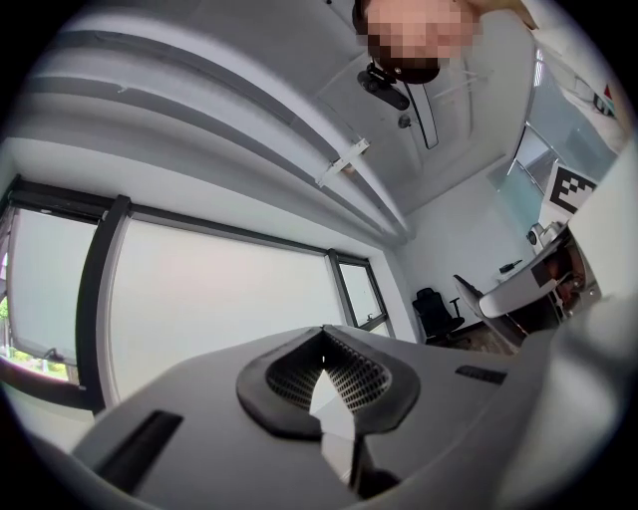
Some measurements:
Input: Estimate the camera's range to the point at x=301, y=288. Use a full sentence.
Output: The point at x=301, y=288 sits 118.6 cm from the camera.
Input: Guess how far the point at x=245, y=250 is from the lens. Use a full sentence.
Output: Relative to the camera, the point at x=245, y=250 sits at a depth of 96.6 cm.
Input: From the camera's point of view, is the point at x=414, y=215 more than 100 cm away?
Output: yes
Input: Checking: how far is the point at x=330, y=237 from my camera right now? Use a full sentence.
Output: The scene depth at the point at x=330, y=237 is 135.9 cm.
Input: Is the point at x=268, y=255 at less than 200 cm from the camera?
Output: yes
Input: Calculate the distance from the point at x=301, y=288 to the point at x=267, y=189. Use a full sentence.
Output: In the real scene, the point at x=301, y=288 and the point at x=267, y=189 are separated by 77.0 cm, point to point.
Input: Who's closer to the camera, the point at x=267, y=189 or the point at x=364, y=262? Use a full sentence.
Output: Of the point at x=267, y=189 and the point at x=364, y=262, the lower depth value goes to the point at x=267, y=189.
